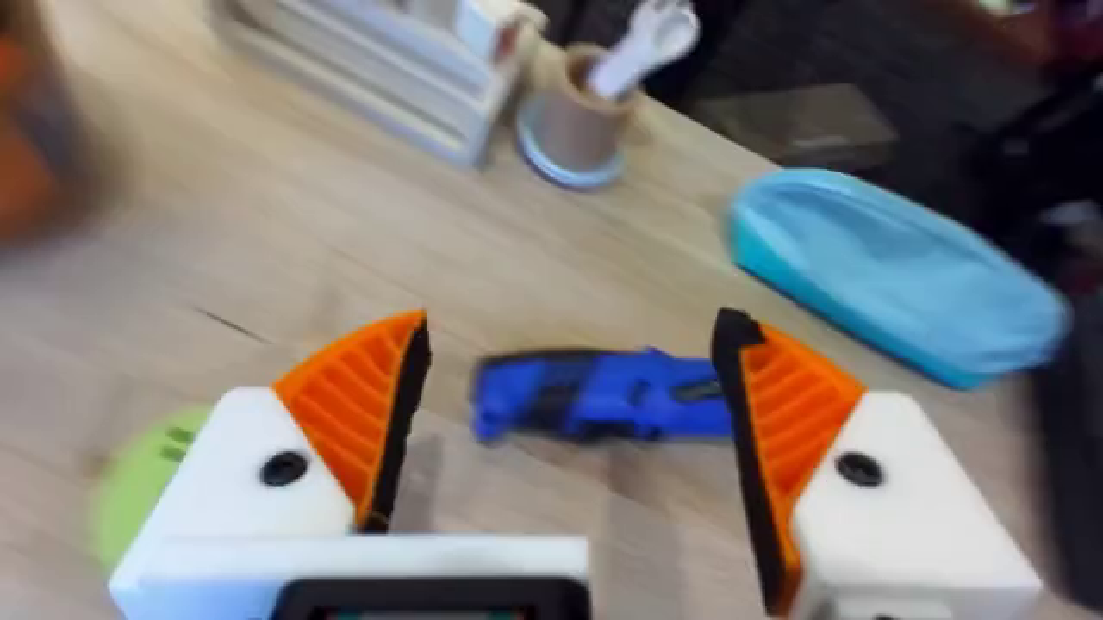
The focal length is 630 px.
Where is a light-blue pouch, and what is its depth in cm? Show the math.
Pixel: (897, 274)
Endpoints: (737, 192), (1049, 355)
Apparent size = sqrt((1049 - 737)^2 + (355 - 192)^2) = 352 px
Physical size ≈ 24.2 cm
Distance from the camera = focal length * physical size / apparent size = 630 * 24.2 / 352 = 43.3 cm
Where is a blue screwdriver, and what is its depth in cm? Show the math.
Pixel: (593, 395)
Endpoints: (600, 351), (601, 440)
Apparent size = sqrt((601 - 600)^2 + (440 - 351)^2) = 89 px
Physical size ≈ 5.1 cm
Distance from the camera = focal length * physical size / apparent size = 630 * 5.1 / 89 = 36.1 cm
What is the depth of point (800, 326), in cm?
45.7
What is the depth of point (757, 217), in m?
0.448
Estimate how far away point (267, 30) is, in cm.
39.5
